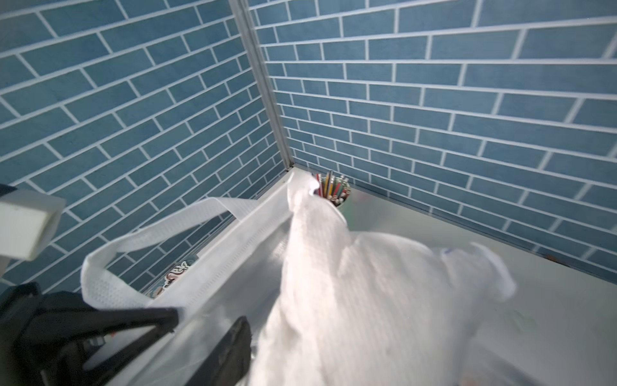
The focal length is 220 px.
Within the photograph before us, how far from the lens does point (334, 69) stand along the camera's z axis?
535 mm

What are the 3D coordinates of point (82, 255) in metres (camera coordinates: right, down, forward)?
(-0.555, 0.125, 0.522)

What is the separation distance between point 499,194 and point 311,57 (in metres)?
0.52

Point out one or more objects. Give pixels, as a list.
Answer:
- pack [366, 300]

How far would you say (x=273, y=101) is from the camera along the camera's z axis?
76.4 centimetres

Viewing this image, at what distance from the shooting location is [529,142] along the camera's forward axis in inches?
14.65

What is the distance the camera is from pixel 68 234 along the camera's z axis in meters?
0.49

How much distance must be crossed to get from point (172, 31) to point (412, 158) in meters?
0.65

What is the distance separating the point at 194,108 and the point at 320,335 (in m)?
0.69

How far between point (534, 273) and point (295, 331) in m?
0.58

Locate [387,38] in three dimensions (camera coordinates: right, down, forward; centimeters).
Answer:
(14.7, -29.2, 42.0)

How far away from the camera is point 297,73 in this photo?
24.42 inches

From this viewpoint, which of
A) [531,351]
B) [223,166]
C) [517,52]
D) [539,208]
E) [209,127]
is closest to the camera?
[517,52]

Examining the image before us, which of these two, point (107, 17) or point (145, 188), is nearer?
point (107, 17)

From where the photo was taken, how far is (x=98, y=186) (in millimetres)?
507

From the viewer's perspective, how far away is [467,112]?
41.3 cm

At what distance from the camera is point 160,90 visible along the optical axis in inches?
21.19

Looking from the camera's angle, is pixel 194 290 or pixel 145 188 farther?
pixel 145 188
